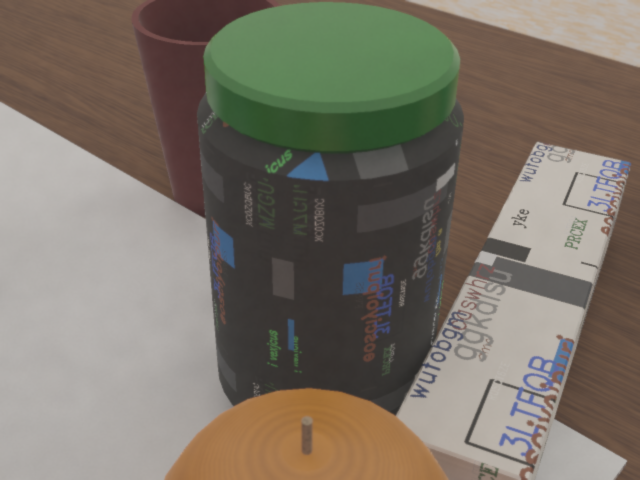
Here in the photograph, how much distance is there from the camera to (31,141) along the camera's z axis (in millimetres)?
452

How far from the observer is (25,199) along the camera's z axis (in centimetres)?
40.7

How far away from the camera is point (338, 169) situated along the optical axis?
22.0cm

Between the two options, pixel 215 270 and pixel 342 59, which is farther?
pixel 215 270

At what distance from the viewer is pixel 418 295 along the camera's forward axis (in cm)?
25.8

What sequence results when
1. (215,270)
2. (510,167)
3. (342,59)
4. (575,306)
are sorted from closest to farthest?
(342,59), (215,270), (575,306), (510,167)

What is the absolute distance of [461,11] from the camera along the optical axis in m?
3.06

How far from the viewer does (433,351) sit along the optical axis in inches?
10.84

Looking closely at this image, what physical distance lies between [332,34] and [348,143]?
4.6 cm

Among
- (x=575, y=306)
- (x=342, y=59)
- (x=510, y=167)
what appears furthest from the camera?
(x=510, y=167)

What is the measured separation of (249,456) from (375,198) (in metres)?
0.07

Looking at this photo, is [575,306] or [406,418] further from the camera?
[575,306]

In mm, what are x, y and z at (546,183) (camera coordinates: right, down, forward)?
(96, -24, 359)

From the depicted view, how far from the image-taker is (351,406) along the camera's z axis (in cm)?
21.1

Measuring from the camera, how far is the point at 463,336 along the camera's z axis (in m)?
0.28

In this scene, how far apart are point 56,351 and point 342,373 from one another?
124 millimetres

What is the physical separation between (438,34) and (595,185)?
142 millimetres

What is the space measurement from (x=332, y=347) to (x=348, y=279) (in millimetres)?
27

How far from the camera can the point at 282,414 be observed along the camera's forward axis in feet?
0.67

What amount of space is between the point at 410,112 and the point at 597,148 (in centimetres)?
27.3

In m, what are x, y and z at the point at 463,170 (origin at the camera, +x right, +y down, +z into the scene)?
(0.075, -0.036, 0.439)

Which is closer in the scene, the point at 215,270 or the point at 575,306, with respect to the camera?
the point at 215,270

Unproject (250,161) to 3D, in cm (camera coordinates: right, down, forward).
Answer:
(-1.9, -2.1, 22.5)
